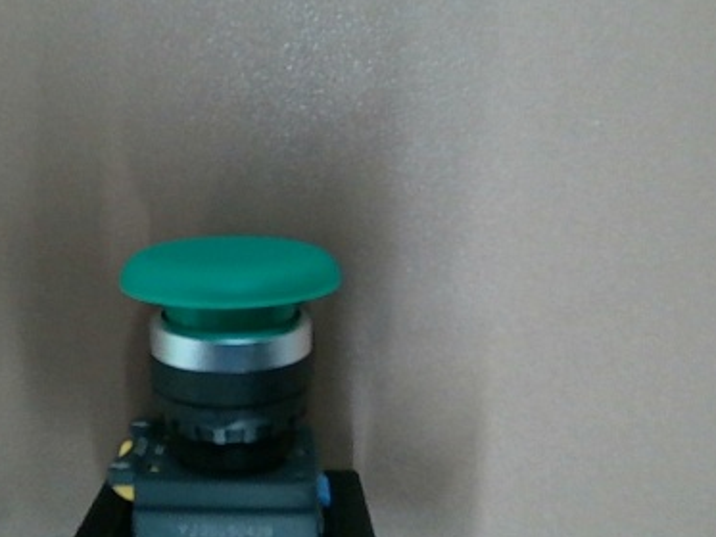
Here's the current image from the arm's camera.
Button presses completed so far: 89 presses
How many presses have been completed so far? So far, 89 presses have been completed.
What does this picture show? It shows a green push button with a domed top, a silver ring and a dark body, in front of a plain grey-beige background.
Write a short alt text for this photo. A green mushroom-shaped push button with a silver collar on a dark base, against a plain greyish surface.
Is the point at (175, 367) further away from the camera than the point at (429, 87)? no
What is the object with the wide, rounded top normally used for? pressing to operate a machine
